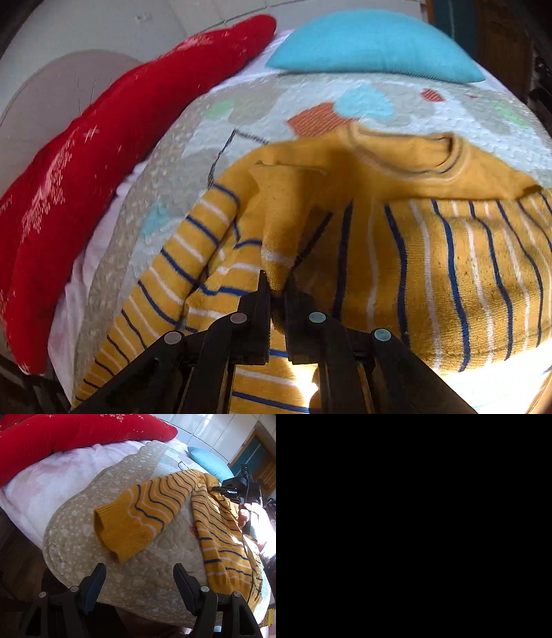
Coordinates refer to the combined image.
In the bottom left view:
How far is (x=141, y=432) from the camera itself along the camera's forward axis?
40.8cm

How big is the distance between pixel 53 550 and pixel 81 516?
6.0cm

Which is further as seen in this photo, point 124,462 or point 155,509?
point 124,462

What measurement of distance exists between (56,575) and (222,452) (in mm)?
2538

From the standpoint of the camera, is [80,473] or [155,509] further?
[80,473]

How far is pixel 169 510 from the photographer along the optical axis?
0.182 m

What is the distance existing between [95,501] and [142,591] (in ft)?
0.477

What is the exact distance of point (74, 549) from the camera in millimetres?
137

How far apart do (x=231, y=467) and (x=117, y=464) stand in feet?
11.045

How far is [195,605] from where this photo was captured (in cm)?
5.7

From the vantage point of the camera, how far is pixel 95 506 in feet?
0.526

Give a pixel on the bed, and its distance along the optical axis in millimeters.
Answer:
[73, 539], 138 millimeters

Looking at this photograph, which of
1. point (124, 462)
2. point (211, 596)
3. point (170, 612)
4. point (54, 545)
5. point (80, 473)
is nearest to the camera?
point (211, 596)

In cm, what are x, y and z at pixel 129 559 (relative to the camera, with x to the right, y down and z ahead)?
(-1.0, 4.2, 14.5)

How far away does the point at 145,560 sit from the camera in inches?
5.87

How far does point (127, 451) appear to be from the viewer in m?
0.351

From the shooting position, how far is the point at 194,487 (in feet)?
1.071

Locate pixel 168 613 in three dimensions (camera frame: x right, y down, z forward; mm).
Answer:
(50, 142, 151)
